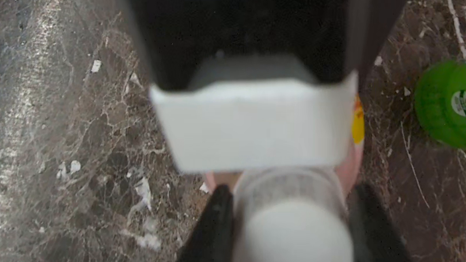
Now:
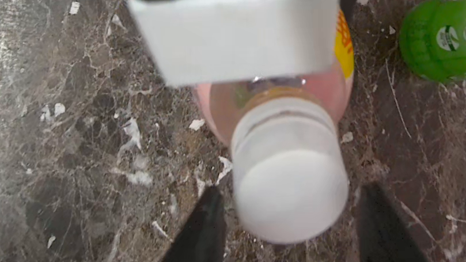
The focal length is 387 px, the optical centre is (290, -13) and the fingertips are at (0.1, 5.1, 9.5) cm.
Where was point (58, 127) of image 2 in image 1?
[73, 185]
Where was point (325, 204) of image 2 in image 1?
out of view
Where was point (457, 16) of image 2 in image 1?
out of view
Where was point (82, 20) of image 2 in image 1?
[102, 78]
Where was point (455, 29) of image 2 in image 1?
out of view
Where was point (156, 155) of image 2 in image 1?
[166, 218]
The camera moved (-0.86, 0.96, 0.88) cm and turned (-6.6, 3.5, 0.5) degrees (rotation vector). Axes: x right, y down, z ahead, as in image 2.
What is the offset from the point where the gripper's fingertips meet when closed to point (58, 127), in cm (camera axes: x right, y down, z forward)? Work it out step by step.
Match in image 1: (73, 185)
Lens distortion: small, but non-square pixels can throw off triangulation
Depth by eye ≈ 26.1 cm
Right of the camera ≈ -15.7 cm
Down from the camera ≈ 8.8 cm
Offset = (right, down, depth) − fingertips = (-15.7, 8.8, 26.1) − (0.1, 5.1, 9.5) = (-15.8, 3.7, 16.6) cm
Is that point where the fingertips would close? no
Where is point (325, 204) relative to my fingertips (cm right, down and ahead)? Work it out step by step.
Match in image 1: out of view, so can't triangulate
Depth by eye ≈ 9.8 cm
Right of the camera ≈ 0.9 cm
Down from the camera ≈ 5.1 cm
Offset = (right, down, depth) − fingertips = (0.9, 5.1, 9.8) − (0.1, 5.1, 9.5) = (0.8, 0.0, 0.3) cm
Is that point where the fingertips would close? yes
